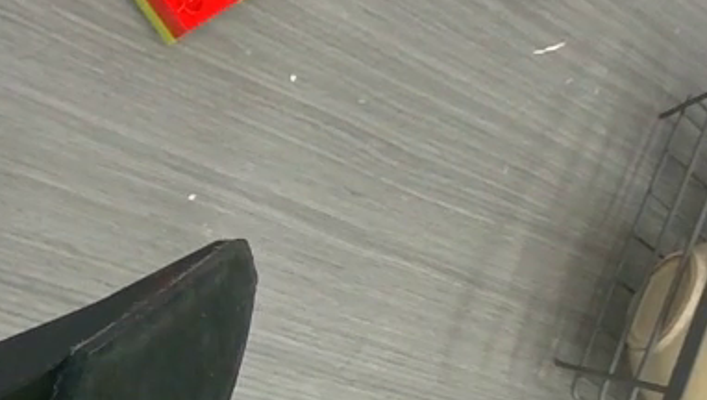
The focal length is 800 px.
Q1. At what distance from the camera does the spot at [260, 325] appear?
A1. about 37.8 cm

Q2. In this picture, how far from the camera is the spot at [604, 10]?
A2. about 47.6 cm

Q3. I wonder if the spot at [502, 10] is further away from the camera than the spot at [71, 112].
A3. yes

Q4. When you look at this picture and think about how far things are from the camera, which would you say is nearer, the spot at [598, 213] or the spot at [143, 226]?
A4. the spot at [143, 226]

Q5. Taking depth into account, what's the distance between the spot at [143, 226] and the spot at [598, 213]?
A5. about 25.8 cm

Q6. Tell me the distance from the camera to the spot at [446, 249].
A6. about 42.0 cm

